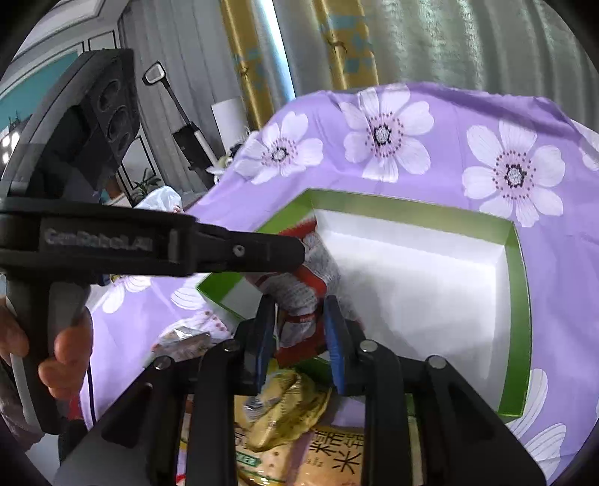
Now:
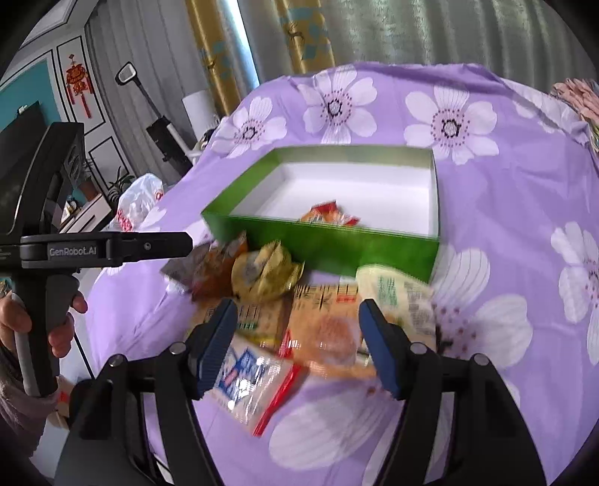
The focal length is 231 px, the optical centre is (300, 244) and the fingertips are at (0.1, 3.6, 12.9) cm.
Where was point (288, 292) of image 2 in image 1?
[303, 435]
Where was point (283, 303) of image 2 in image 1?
[293, 450]
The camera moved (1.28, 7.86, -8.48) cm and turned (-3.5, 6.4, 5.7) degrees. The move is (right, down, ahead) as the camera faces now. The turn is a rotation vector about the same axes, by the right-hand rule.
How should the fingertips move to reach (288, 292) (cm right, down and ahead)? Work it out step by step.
In image 1: (303, 435)
Lens distortion: too large to triangulate
Depth by eye ≈ 22.5 cm
Right of the camera = (x - centre x) × depth / focal length = (288 - 300) × 22.5 / 231 = -1.2 cm
Down from the camera = (y - centre y) × depth / focal length = (292 - 244) × 22.5 / 231 = 4.7 cm
From the fingertips = (right, down, depth) - fingertips = (-1.2, 4.7, 22.5) - (0.1, 3.6, 12.9) = (-1.3, 1.1, 9.6) cm
If I closed now, would that point be between the fingertips? no
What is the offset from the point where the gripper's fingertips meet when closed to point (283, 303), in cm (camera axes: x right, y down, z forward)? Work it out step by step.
In image 1: (293, 450)
Lens distortion: too large to triangulate
Depth by eye ≈ 21.5 cm
Right of the camera ≈ -1.6 cm
Down from the camera ≈ 5.7 cm
From the fingertips = (right, down, depth) - fingertips = (-1.6, 5.7, 21.5) - (0.1, 3.6, 12.9) = (-1.7, 2.1, 8.6) cm
If I closed now, would that point be between the fingertips? no
